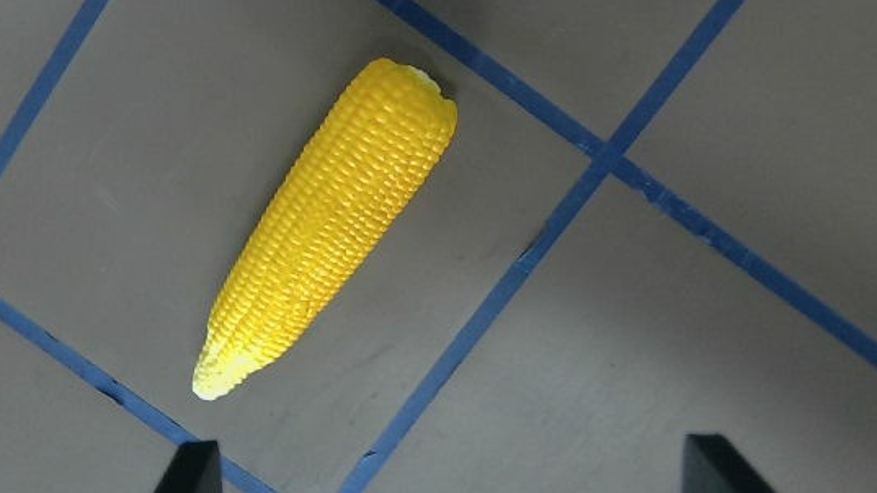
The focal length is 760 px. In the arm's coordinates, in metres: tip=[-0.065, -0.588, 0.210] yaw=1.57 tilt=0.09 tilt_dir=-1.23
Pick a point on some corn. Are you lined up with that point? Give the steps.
Corn: at (387, 131)
Spot straight below the gripper: (450, 245)
Error right in the image ≈ -0.025 m
Error up in the image ≈ 0.058 m
Image right, in the arm's axes = (cos(yaw), sin(yaw)) = (cos(1.57), sin(1.57)) = (0.001, 1.000)
Image up, in the arm's axes = (-sin(yaw), cos(yaw)) = (-1.000, 0.001)
Move = error right * image right + error up * image up = -0.025 * (0.001, 1.000) + 0.058 * (-1.000, 0.001) = (-0.058, -0.025) m
New position = tip + move = (-0.065, -0.588) + (-0.058, -0.025) = (-0.123, -0.613) m
Distance to move = sqrt((-0.058)^2 + (-0.025)^2) = 0.063 m
Lined up (within 0.02 m)? 0.063 >= 0.02, so no
